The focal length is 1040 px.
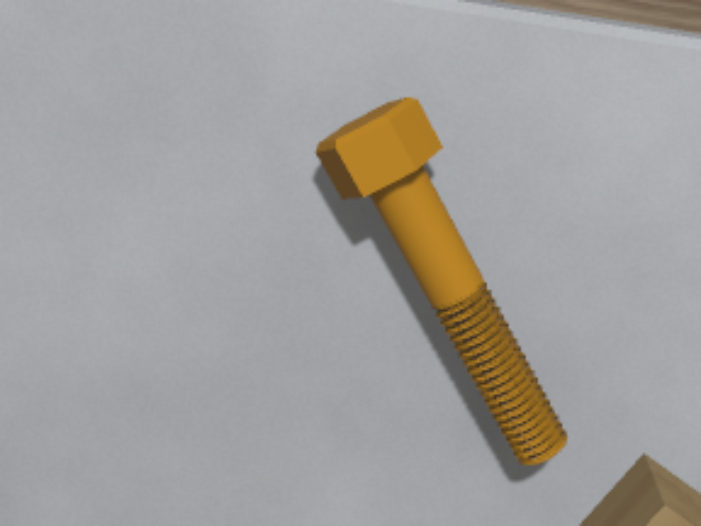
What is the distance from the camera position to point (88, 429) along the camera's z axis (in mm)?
230

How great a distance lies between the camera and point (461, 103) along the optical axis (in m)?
0.203

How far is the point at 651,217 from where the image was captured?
0.677ft

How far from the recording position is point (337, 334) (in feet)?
0.719

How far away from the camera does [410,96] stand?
0.669ft

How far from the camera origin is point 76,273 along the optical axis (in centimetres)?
22.0

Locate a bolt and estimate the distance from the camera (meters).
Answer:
(441, 264), 0.197 meters
